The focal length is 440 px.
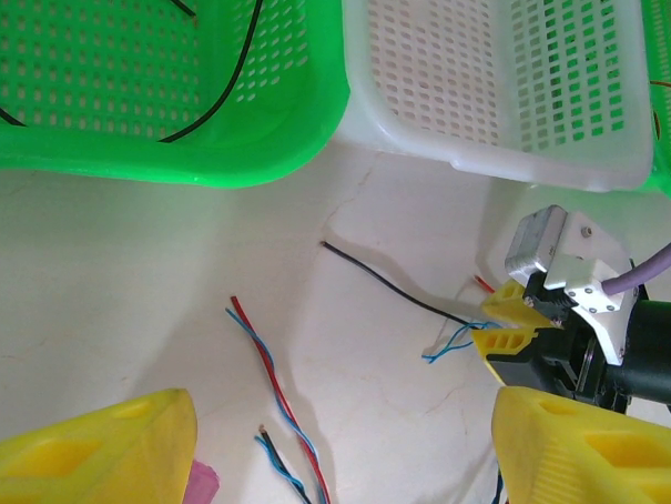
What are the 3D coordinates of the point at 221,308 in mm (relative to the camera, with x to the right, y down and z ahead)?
(-67, 33, 258)

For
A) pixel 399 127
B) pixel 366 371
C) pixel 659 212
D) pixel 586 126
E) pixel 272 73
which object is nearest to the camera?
pixel 399 127

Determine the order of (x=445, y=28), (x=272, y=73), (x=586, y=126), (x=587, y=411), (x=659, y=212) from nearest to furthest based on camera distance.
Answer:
(x=587, y=411) → (x=272, y=73) → (x=586, y=126) → (x=445, y=28) → (x=659, y=212)

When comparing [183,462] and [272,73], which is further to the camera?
[272,73]

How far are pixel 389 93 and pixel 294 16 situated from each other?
0.427ft

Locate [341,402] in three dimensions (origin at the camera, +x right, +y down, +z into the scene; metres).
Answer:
(0.004, 0.100, 0.290)

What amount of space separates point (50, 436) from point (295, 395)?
21.2cm

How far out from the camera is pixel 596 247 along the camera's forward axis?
0.222 meters

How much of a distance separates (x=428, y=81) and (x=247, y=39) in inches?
6.57

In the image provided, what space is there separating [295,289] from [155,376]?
96mm

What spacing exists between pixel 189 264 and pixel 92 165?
0.373 ft

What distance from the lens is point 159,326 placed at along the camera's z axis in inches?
9.45

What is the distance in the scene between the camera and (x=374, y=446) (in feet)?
0.981

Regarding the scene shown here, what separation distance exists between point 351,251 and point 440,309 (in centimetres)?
9.1

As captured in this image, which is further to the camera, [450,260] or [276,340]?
[450,260]

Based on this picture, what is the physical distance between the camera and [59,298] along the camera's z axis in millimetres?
219

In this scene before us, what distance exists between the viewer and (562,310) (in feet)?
0.740

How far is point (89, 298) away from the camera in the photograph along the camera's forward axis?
8.86 inches

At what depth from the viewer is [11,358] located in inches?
8.15

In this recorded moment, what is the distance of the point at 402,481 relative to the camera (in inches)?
12.10

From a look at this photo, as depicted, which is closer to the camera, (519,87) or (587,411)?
(587,411)

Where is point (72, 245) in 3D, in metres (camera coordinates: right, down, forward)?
(-0.136, -0.003, 0.224)

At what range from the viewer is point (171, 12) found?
0.834 ft
